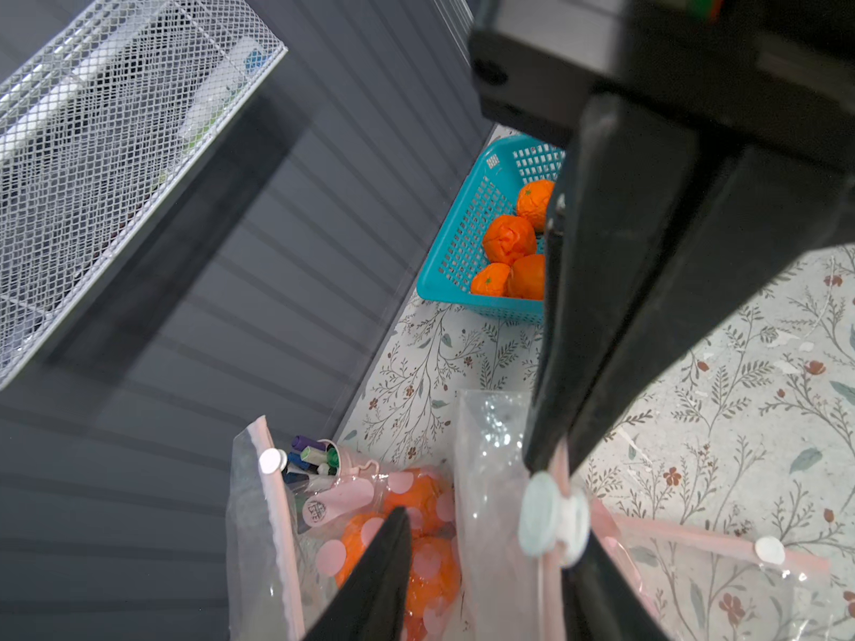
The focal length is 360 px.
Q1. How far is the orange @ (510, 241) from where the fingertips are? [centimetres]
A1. The gap between the jaw tips and the orange @ (510, 241) is about 42.2 centimetres.

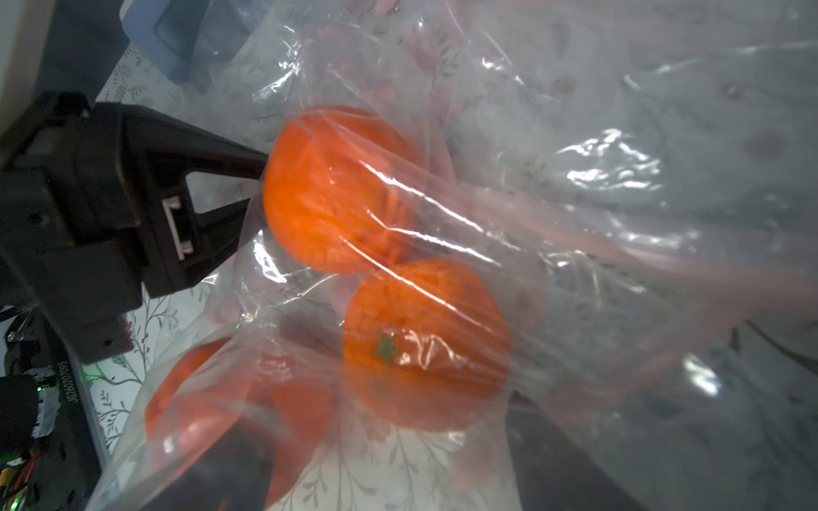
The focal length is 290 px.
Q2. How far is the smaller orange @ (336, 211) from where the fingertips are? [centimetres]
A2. The gap between the jaw tips and the smaller orange @ (336, 211) is about 7.4 centimetres.

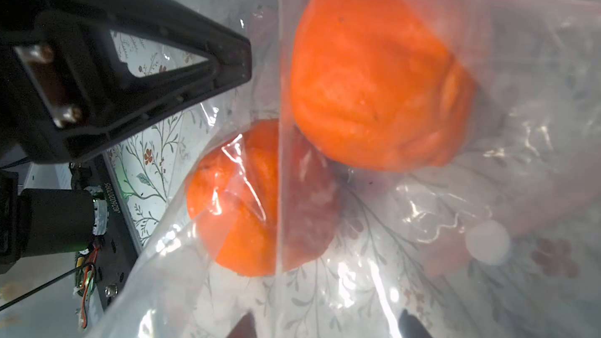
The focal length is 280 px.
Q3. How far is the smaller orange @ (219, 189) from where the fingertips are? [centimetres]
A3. The gap between the jaw tips and the smaller orange @ (219, 189) is about 7.6 centimetres.

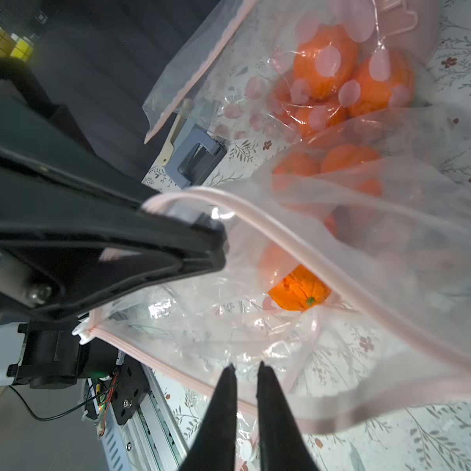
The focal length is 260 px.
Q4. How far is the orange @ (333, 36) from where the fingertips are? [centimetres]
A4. The gap between the jaw tips and the orange @ (333, 36) is about 30.7 centimetres.

